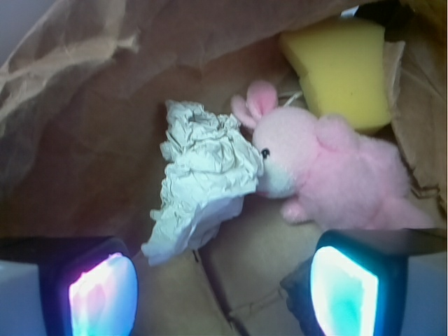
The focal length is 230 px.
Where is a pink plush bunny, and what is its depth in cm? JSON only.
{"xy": [337, 171], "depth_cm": 8.3}
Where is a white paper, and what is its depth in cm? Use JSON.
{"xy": [203, 174], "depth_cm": 8.8}
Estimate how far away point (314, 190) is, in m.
0.090
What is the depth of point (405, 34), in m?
0.107
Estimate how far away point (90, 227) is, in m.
0.127
